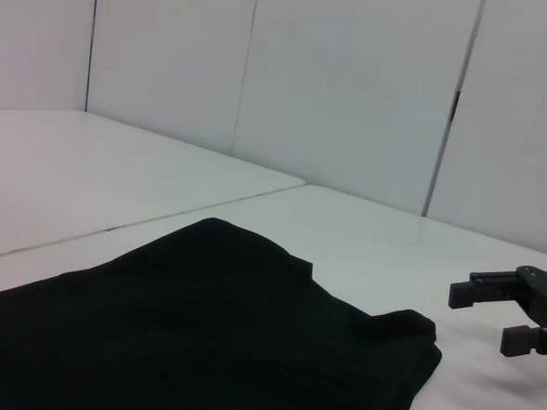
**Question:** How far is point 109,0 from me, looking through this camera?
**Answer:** Approximately 1082 millimetres.

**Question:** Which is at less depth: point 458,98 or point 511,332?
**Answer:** Point 511,332.

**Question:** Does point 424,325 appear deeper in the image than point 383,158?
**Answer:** No.

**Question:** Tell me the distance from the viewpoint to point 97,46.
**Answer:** Approximately 1115 millimetres.

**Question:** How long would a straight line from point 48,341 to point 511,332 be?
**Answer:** Approximately 315 millimetres.

